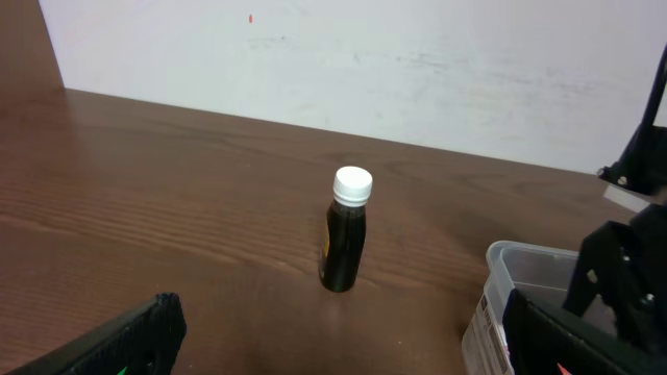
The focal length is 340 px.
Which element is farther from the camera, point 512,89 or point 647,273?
point 512,89

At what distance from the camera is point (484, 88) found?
55.3cm

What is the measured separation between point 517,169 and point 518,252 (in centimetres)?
41.6

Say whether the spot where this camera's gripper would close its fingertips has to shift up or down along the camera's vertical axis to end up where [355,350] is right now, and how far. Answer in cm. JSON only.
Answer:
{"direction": "down", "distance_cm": 9.3}

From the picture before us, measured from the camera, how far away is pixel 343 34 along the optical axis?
0.535 m

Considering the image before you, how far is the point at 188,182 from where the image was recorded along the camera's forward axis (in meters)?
0.426

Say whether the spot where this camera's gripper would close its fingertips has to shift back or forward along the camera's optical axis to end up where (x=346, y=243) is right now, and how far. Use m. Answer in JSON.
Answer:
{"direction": "forward", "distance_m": 0.184}

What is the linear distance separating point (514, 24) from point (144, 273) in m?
0.578

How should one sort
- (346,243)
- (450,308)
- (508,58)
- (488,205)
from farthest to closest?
(508,58), (488,205), (450,308), (346,243)

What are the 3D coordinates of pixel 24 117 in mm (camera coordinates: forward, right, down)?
(517, -482, -110)

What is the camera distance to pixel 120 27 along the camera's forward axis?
56.7 centimetres

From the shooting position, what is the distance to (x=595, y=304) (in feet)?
0.608

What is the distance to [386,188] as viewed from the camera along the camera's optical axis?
478mm

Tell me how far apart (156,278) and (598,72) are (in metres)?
0.664

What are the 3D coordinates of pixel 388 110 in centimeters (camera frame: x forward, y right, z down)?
(59.0, 9.0, -13.5)

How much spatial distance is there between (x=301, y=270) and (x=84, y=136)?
405mm

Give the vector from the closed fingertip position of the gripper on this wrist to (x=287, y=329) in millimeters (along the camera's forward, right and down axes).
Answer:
(175, -39, 80)

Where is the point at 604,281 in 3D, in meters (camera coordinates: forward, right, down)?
(0.164, 0.132, 0.046)

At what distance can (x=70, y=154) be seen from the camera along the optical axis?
0.447m

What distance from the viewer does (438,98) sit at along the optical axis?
57.0cm

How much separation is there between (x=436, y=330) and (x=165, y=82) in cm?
59.7

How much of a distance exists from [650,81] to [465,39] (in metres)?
0.297

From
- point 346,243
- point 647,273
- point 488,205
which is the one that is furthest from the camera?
point 488,205

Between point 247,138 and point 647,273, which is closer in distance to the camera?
point 647,273

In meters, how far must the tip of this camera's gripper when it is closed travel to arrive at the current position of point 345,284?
0.218

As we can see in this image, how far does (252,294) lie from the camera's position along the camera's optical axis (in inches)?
11.66
